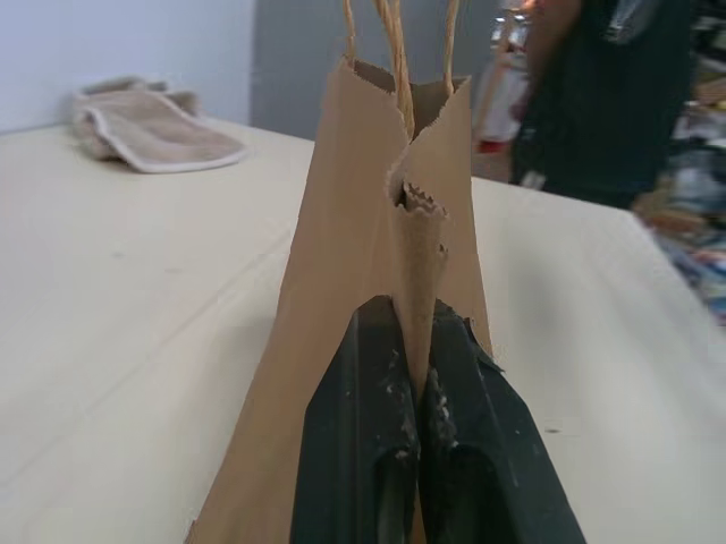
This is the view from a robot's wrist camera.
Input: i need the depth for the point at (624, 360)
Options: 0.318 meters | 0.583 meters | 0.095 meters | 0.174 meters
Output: 0.318 meters
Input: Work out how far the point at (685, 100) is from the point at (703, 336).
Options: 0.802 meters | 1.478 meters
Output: 0.802 meters
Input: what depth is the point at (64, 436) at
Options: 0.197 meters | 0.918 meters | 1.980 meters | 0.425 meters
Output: 0.197 meters
